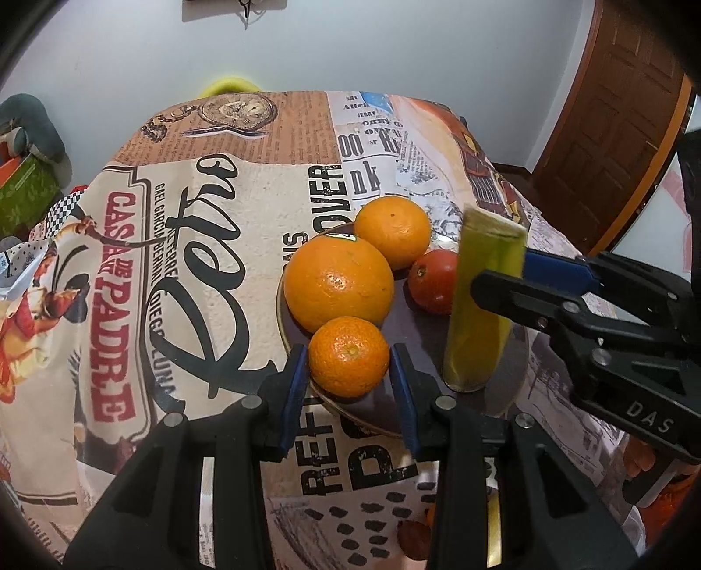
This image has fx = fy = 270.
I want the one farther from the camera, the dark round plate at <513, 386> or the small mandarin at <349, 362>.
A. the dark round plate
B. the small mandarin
A
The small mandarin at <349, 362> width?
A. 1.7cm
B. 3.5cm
B
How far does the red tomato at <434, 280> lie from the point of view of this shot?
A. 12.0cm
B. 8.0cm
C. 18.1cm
C
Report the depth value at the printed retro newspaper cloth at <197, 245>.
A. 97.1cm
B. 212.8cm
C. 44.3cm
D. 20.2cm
D
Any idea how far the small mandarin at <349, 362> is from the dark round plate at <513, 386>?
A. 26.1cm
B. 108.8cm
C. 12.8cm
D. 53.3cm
C
